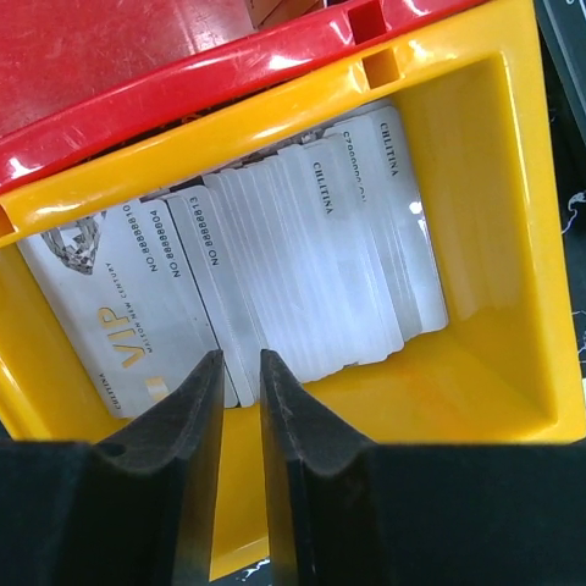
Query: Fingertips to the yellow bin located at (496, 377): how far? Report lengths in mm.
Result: 86 millimetres
